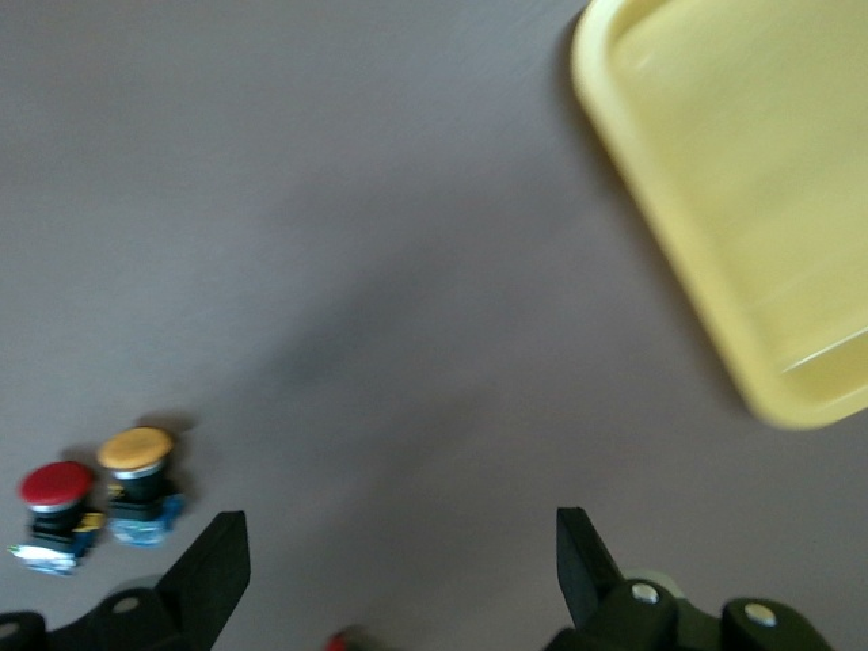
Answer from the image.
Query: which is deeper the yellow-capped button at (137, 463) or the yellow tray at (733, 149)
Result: the yellow-capped button
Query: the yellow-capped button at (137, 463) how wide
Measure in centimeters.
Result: 2.7cm
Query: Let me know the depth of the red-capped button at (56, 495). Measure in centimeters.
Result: 34.7cm
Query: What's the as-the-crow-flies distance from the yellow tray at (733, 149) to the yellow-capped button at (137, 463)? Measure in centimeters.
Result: 39.6cm
